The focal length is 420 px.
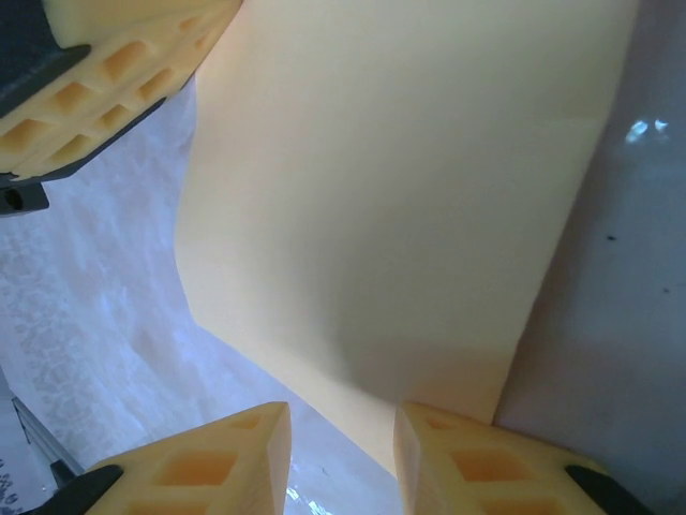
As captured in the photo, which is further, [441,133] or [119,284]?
[119,284]

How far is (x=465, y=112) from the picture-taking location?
6.4 cm

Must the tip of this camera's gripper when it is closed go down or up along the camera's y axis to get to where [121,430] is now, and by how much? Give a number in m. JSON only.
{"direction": "down", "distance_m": 0.064}

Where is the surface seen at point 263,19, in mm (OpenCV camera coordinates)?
(-16, -49, 84)

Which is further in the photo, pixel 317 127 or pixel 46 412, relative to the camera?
pixel 46 412

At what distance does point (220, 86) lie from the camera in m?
0.099

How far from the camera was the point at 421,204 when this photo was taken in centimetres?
7.3

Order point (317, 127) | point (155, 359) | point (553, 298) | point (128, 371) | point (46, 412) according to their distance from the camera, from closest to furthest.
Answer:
point (553, 298) → point (317, 127) → point (155, 359) → point (128, 371) → point (46, 412)

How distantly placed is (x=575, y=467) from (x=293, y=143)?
7.7 cm

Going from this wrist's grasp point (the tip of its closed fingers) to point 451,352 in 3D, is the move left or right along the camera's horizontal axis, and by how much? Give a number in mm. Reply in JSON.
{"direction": "right", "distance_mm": 19}

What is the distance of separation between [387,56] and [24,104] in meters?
0.056

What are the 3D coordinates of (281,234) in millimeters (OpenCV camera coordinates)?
(-15, -6, 100)

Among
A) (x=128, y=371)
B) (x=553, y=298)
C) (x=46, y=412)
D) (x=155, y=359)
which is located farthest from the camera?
(x=46, y=412)

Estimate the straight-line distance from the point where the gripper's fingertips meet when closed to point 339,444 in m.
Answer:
0.020

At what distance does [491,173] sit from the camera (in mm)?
64

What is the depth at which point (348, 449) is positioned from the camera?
0.107 metres

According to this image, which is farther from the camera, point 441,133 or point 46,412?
point 46,412

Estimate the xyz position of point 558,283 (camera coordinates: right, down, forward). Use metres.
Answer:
(0.032, 0.003, 0.062)

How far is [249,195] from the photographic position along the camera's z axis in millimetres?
103

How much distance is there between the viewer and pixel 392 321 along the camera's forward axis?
0.279ft

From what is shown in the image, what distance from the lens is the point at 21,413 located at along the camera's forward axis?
22.11 inches

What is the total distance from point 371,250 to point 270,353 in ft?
0.167

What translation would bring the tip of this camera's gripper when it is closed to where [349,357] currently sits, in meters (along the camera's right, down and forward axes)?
(0.001, -0.013, 0.003)

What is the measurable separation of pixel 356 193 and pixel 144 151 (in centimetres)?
8.5

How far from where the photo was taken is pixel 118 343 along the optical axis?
0.204 meters

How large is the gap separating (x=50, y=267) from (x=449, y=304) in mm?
256

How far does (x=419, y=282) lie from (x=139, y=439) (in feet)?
0.709
